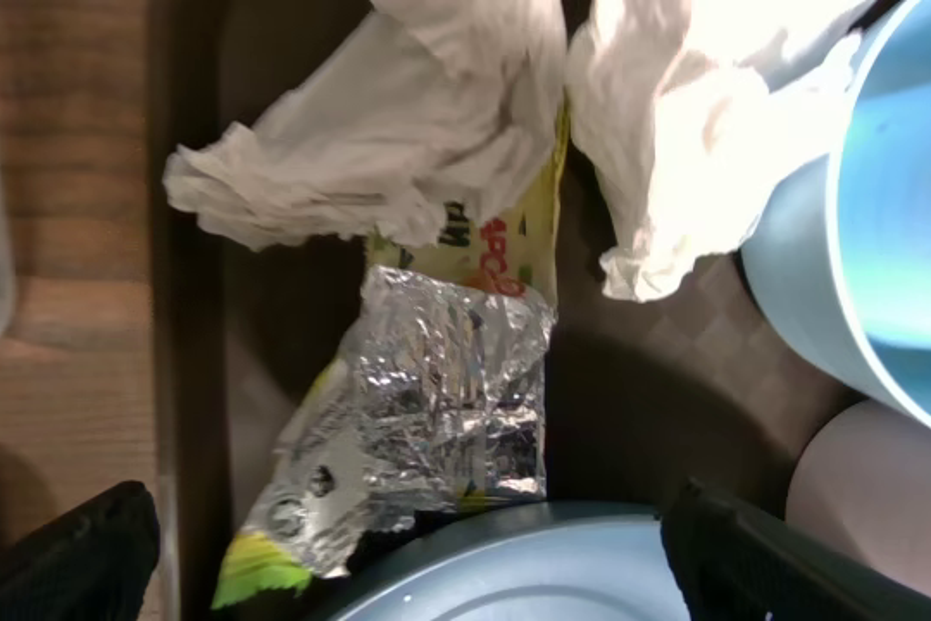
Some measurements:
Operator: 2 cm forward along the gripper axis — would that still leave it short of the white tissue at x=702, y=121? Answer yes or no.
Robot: yes
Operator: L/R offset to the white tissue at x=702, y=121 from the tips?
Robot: 6.4 cm to the right
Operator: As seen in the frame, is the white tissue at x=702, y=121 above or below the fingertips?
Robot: above
